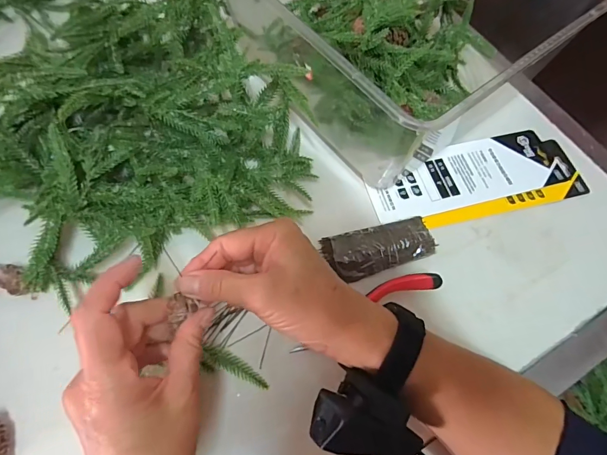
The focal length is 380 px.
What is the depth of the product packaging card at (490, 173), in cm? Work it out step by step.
Opposite edges: (370, 202), (570, 160)
Actual size: about 22.5 cm
Apparent size = sqrt((570 - 370)^2 + (202 - 160)^2) = 204 px
Distance = focal length * actual size / apparent size = 380 * 22.5 / 204 = 41.9 cm
